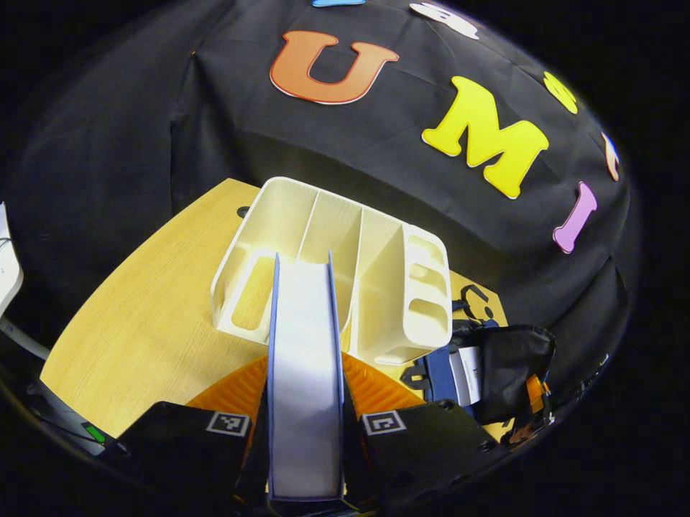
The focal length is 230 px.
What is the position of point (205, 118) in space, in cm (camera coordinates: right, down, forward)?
(-39.1, -49.5, 46.7)

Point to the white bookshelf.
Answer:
[341, 276]

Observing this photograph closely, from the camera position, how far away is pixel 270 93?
426 mm

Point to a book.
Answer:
[305, 373]

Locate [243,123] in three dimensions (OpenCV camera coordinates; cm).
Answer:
(-26.1, -43.4, 48.5)

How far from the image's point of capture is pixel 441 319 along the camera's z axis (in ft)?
1.060

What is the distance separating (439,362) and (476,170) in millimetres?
549

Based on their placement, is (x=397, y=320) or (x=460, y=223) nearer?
(x=397, y=320)

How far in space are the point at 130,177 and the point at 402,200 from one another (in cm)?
84.0

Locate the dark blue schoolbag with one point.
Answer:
[490, 365]

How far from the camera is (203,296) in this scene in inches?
12.80

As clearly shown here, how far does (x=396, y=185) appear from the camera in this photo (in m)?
0.583

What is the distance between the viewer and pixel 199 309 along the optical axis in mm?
305

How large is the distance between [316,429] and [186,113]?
839mm

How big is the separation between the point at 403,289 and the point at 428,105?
0.515m

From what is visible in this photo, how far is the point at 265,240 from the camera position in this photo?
0.431 meters

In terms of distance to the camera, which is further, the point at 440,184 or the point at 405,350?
the point at 440,184

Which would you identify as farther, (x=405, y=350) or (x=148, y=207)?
(x=148, y=207)

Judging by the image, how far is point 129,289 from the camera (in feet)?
0.835

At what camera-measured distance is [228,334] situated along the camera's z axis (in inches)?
11.78
